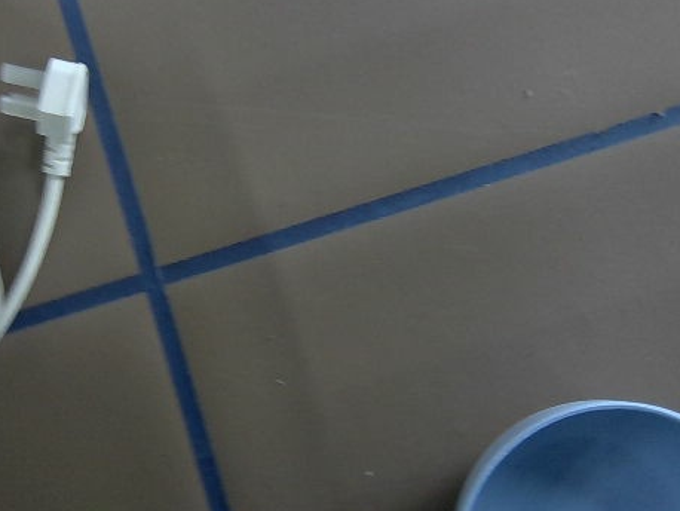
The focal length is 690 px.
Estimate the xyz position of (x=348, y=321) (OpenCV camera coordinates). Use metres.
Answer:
(0.004, 0.033, 0.349)

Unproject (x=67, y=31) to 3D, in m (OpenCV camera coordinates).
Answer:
(-0.138, -0.113, 0.340)

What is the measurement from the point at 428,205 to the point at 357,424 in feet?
0.379

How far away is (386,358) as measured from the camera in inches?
13.79

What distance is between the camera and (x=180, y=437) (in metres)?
0.346

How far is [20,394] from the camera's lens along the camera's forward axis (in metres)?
0.342

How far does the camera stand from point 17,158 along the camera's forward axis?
33.9 cm

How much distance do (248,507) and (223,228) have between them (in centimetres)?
14.1

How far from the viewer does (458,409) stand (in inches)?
13.87

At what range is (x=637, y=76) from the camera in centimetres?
35.4

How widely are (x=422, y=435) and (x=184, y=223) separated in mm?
160

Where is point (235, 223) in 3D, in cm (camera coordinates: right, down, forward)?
(-5.3, -1.6, 34.6)

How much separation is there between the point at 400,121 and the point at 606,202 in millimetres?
111

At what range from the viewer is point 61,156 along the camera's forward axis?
32.9 cm

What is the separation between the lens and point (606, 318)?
0.355 m

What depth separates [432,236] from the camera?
13.80 inches

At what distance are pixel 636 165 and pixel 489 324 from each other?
0.108m

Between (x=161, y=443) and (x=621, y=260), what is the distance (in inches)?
9.80
